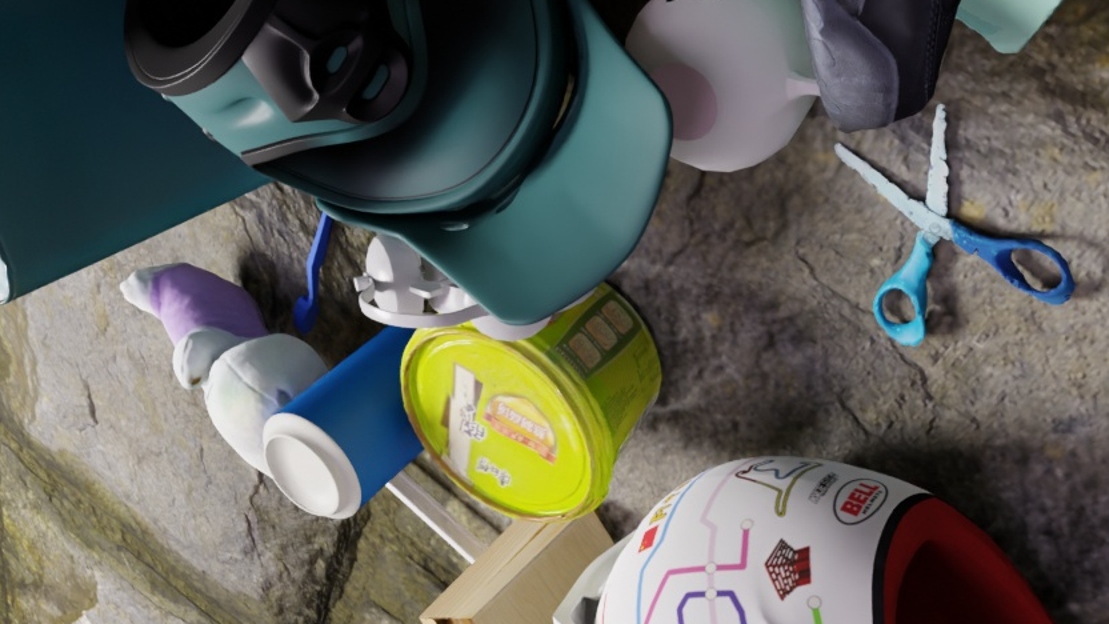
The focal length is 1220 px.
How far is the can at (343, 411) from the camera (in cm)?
79.7
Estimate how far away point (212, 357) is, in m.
0.838
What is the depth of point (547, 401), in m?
0.682
